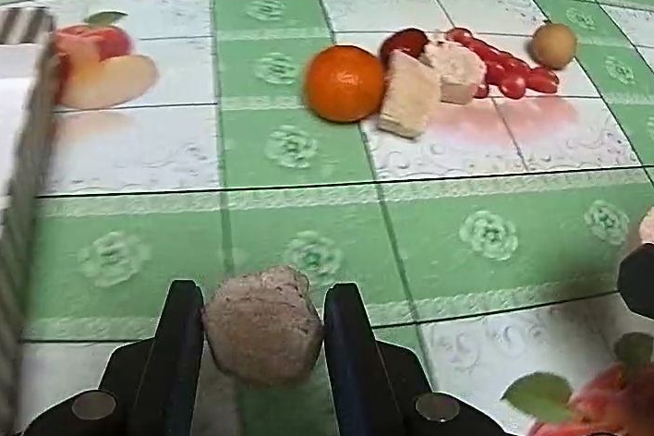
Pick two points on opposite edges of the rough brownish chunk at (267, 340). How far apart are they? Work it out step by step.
Physical span ≈ 2.4 cm
Edges: (248, 273), (280, 385)
Span in the image = √((280 − 248)² + (385 − 273)²) = 116 px
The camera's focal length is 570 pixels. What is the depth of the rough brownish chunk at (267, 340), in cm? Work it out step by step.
Distance = focal length × physical span ÷ span in the image = 570 × 2.4 ÷ 116 = 11.8 cm
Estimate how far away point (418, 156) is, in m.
0.226
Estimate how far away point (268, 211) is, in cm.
20.6
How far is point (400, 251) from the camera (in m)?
0.195
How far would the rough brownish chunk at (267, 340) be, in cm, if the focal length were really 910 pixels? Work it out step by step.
Distance = focal length × physical span ÷ span in the image = 910 × 2.4 ÷ 116 = 18.8 cm
